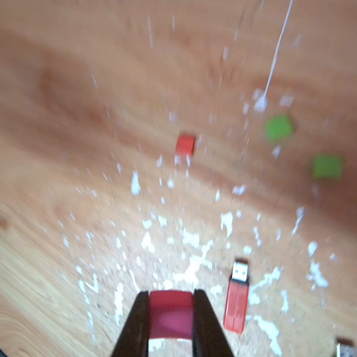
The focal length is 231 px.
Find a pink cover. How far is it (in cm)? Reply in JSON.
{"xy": [171, 313], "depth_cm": 8.3}
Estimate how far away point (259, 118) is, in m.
0.215
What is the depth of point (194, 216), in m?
0.222
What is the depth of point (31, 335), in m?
0.255
